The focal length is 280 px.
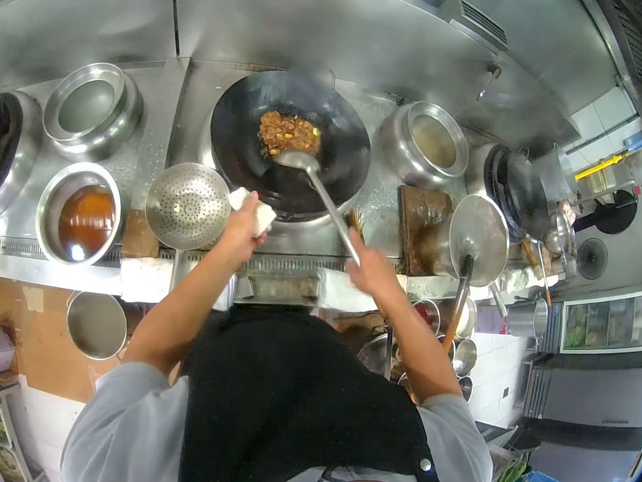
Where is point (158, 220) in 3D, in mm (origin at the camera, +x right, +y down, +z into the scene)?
(-448, -57, 677)

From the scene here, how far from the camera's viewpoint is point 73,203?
604 millimetres

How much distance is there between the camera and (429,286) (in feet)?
3.177

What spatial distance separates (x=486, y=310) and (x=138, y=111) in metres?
2.567

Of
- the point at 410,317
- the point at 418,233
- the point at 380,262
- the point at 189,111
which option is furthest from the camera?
the point at 418,233

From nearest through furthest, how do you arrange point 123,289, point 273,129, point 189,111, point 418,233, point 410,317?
point 410,317 → point 123,289 → point 273,129 → point 189,111 → point 418,233

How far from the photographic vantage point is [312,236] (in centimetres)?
100.6

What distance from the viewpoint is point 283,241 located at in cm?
89.1

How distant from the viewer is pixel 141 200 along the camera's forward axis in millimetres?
654

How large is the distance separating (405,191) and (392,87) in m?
0.486

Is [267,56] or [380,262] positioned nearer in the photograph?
[380,262]

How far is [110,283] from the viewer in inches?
24.16

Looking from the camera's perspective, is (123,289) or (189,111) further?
(189,111)

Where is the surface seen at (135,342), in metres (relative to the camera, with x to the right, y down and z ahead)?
(-0.304, 0.175, 0.369)

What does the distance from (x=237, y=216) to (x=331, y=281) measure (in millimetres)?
375

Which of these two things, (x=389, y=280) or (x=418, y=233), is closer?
(x=389, y=280)

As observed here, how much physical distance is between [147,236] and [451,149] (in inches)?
47.55

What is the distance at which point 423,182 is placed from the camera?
1070 millimetres

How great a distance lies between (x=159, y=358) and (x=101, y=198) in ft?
2.125

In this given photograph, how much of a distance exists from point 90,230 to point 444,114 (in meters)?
1.477

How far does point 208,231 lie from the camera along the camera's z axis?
0.723m

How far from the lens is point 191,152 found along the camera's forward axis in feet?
2.709

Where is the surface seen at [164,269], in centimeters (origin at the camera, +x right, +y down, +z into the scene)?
(-40.7, 7.7, 64.3)
